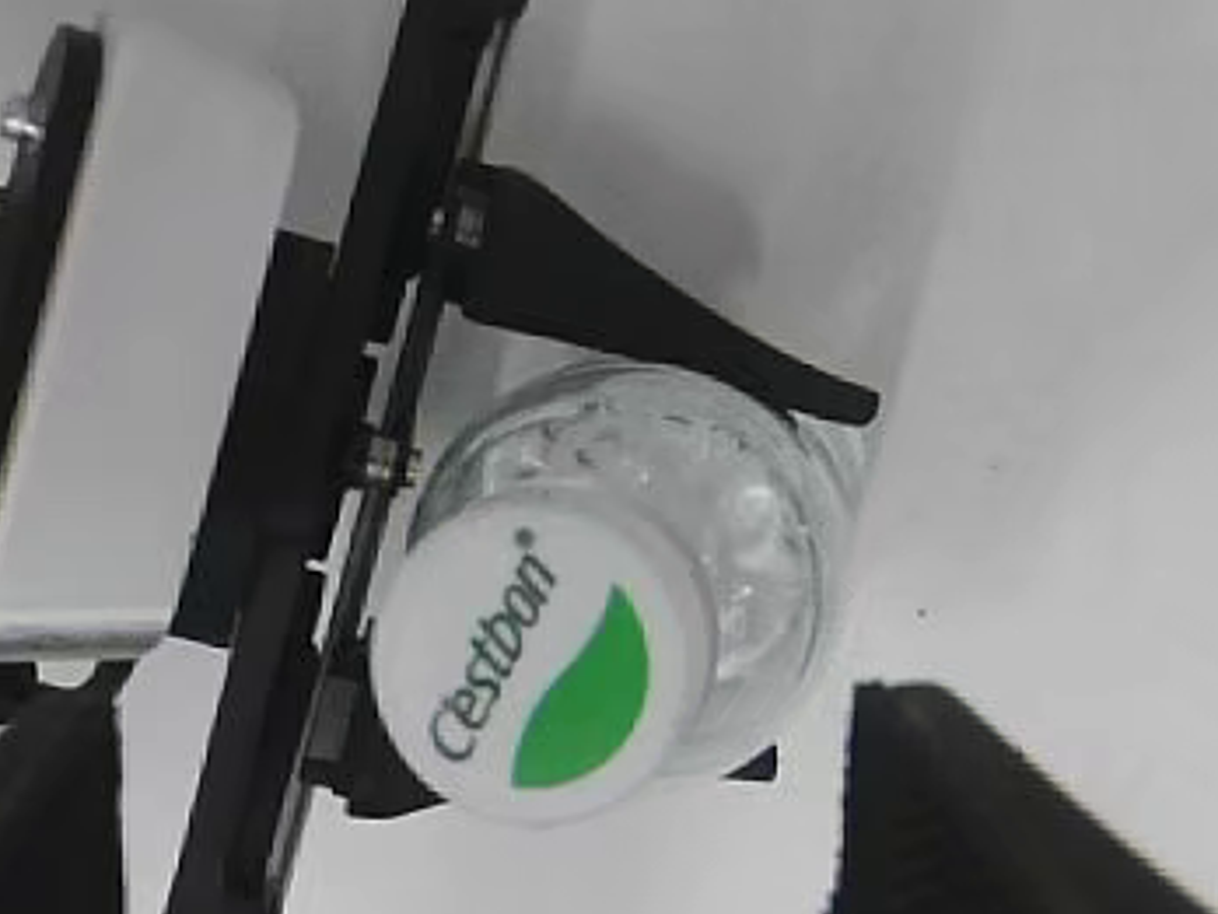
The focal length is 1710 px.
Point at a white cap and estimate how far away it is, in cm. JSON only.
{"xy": [544, 642], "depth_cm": 15.6}
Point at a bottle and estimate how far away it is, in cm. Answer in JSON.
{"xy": [614, 607], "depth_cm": 15.5}
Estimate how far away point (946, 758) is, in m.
0.104
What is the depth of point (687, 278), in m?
0.321
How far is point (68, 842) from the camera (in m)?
0.105
